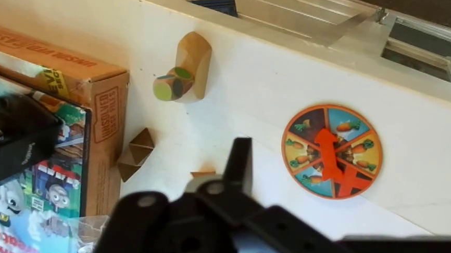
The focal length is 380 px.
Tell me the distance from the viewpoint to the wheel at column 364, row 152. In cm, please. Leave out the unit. 35.1
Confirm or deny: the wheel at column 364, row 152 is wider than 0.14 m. No
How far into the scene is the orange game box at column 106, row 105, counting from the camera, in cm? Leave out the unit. 38.4
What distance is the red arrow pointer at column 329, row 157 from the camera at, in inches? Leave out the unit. 14.1
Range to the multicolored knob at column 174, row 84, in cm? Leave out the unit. 32.4
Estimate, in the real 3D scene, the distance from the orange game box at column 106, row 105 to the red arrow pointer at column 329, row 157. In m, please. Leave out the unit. 0.228
